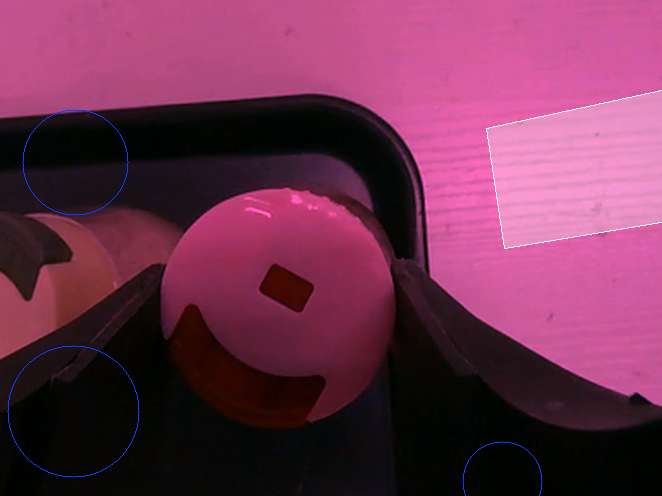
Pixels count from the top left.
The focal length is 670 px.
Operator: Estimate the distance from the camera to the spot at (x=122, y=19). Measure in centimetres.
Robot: 25.7 cm
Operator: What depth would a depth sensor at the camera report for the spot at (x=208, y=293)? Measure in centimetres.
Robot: 13.3 cm
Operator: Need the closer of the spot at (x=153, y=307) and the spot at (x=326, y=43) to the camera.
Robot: the spot at (x=153, y=307)
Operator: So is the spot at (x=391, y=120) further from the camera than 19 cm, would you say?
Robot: yes
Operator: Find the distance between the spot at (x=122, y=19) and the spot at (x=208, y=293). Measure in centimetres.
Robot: 17.0 cm
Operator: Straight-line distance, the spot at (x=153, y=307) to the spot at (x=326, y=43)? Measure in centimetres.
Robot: 16.0 cm
